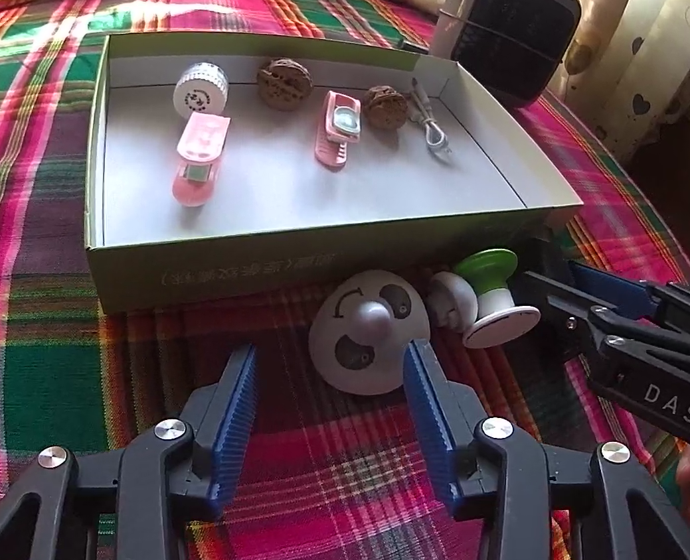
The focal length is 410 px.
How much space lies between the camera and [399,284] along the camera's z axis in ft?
0.468

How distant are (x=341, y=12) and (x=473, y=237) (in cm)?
32.4

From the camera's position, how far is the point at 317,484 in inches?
4.65

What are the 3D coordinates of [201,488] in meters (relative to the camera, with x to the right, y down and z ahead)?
(-0.027, 0.040, 0.067)

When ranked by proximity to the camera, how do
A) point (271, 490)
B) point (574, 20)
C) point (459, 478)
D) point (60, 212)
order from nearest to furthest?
point (459, 478) → point (271, 490) → point (60, 212) → point (574, 20)

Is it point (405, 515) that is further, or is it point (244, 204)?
point (244, 204)

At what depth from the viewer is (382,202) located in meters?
0.199

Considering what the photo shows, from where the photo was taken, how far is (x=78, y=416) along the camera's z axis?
0.103m

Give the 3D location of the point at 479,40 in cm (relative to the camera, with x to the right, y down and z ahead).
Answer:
(11.1, -19.2, 27.8)

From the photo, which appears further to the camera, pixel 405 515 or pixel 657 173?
pixel 657 173

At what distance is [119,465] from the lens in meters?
0.067

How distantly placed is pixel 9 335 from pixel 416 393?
0.133 m

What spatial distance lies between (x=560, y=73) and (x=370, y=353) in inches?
21.59

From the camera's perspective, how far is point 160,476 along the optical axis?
6.4 cm

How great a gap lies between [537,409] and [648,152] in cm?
101.7

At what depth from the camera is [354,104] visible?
0.207 m

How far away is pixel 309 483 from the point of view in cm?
11.7

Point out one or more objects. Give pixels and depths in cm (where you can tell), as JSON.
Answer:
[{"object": "white cable", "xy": [431, 120]}, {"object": "green-and-white spool", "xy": [491, 300], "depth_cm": 15.5}, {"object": "white cap", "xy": [200, 93], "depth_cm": 17.3}, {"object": "shallow green-and-white box", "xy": [265, 256], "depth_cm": 12.7}]
